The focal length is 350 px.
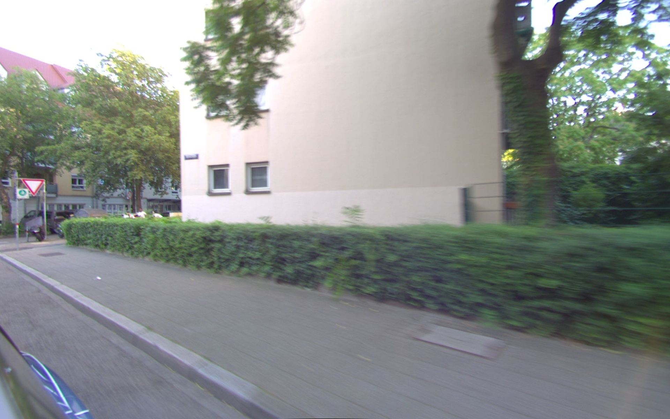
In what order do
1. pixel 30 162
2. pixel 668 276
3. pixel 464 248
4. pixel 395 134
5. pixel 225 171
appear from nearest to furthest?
1. pixel 668 276
2. pixel 464 248
3. pixel 395 134
4. pixel 225 171
5. pixel 30 162

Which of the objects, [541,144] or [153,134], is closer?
[541,144]

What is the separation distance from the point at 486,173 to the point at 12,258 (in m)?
16.1

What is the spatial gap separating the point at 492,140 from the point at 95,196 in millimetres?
43005

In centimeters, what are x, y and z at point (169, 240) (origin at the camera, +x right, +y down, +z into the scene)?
(-432, 85, 936)

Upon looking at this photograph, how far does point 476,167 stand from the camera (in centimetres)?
988

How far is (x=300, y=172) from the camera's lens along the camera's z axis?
11610mm

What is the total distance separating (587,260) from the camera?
3.41 m

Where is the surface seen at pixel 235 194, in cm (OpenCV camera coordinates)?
(-336, -48, 1241)

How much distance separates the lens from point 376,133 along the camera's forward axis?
1080 centimetres

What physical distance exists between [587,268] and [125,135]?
26170 mm

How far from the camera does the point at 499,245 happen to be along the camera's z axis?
12.7 ft

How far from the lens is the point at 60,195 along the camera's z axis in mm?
35914

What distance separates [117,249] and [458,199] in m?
11.5

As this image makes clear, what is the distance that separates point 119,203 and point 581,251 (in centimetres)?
4790

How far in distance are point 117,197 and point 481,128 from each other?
4401 centimetres

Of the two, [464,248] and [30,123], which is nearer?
[464,248]

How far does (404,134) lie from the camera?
1051 centimetres

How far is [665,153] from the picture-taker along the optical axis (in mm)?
12559

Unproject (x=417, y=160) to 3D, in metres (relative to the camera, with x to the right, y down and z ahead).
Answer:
(2.61, -1.40, 10.37)

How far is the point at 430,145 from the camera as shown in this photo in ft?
33.6

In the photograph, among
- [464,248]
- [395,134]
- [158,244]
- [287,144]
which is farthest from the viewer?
[287,144]

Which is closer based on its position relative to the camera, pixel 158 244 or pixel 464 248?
pixel 464 248
